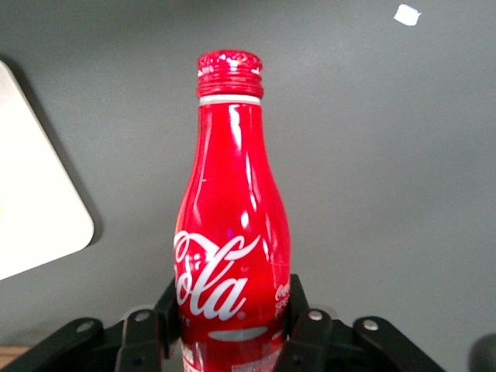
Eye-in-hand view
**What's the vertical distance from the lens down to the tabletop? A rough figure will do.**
About 399 millimeters.

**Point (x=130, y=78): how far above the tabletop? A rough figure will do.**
About 0 millimeters.

